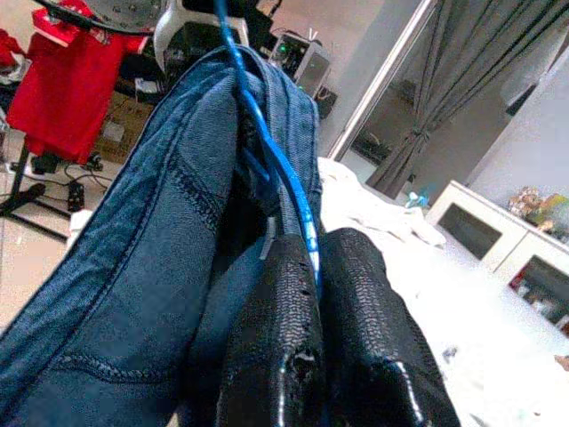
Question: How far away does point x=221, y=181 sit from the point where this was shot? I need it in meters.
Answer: 0.153 m.

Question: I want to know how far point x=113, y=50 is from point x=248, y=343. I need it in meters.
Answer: Roughly 1.200 m in a straight line.

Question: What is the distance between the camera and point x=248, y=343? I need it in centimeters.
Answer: 5.9 cm, roughly.

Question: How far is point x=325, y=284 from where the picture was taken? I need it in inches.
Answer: Approximately 3.0 in.

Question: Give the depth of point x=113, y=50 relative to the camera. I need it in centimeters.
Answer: Depth: 103.4 cm.

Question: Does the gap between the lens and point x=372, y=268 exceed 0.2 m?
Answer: nope

